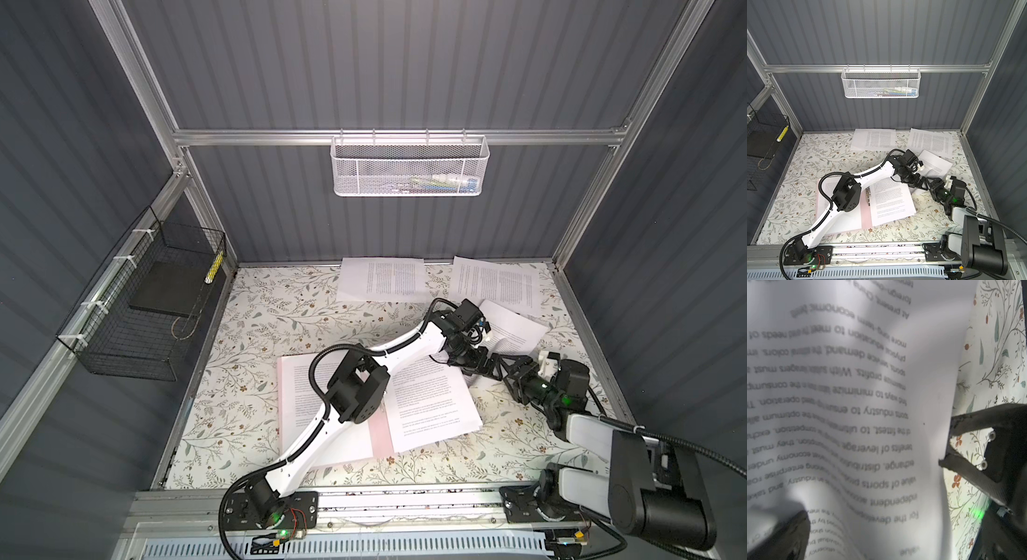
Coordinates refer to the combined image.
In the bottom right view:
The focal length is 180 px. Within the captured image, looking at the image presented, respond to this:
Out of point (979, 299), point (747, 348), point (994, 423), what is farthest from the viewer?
point (979, 299)

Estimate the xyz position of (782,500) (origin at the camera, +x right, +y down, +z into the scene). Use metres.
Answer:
(-0.048, 0.035, 0.085)

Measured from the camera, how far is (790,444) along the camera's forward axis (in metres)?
0.08

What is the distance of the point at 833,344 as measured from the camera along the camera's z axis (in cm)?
6.9

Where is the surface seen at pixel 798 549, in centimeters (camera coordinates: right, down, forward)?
(-4.2, 5.7, 8.6)

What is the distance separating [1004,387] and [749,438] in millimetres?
290

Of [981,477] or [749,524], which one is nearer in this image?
[749,524]

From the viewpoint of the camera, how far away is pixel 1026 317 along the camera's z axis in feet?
1.05

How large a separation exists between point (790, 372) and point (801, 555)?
3.21 inches

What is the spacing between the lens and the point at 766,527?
0.261 ft

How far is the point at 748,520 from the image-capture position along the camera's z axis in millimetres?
76

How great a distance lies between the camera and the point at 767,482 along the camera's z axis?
80mm

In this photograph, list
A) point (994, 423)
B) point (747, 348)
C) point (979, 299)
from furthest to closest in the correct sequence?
point (979, 299) → point (994, 423) → point (747, 348)

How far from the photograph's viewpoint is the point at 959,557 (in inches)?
9.61

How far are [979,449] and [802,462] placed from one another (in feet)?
0.72

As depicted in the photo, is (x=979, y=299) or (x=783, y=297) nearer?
(x=783, y=297)

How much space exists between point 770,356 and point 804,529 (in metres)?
0.08

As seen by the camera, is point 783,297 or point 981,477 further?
point 981,477

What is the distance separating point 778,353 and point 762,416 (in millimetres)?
25

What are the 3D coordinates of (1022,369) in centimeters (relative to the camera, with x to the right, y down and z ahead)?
(23.0, -8.0, 29.0)

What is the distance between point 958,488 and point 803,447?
0.611 ft

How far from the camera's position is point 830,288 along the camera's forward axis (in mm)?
72

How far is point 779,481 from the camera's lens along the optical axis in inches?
3.28
